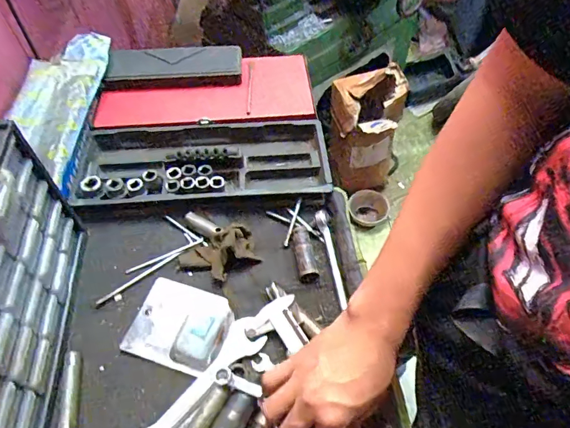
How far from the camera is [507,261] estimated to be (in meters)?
0.313

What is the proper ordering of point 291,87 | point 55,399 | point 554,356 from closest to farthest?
point 554,356 < point 55,399 < point 291,87

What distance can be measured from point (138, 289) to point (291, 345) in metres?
0.218

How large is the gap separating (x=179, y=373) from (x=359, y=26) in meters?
1.186

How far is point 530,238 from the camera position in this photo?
11.66 inches

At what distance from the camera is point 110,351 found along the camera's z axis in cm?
51.6

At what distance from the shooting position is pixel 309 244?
0.584 m

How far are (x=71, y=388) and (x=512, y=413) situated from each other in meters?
0.445

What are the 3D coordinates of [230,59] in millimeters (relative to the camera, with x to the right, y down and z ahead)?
(-104, -295, 809)

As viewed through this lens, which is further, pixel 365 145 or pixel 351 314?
pixel 365 145

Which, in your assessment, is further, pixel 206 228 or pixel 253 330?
pixel 206 228

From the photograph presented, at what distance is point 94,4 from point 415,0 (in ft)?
3.006

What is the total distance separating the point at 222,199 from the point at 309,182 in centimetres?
13.6

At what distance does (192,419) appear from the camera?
45.6cm

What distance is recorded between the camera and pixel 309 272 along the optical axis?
558 mm

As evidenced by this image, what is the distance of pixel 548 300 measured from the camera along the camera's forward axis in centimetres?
25.7

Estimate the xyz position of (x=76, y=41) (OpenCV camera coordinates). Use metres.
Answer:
(-0.366, -0.303, 0.746)

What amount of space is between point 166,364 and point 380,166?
4.057ft

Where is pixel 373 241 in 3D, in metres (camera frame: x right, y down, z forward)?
(0.316, 0.097, 1.506)

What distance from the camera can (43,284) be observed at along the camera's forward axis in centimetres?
49.4

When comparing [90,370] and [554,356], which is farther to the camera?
[90,370]

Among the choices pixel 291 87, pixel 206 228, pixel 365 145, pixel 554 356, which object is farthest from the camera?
pixel 365 145

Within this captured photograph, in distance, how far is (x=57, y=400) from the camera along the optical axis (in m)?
0.471
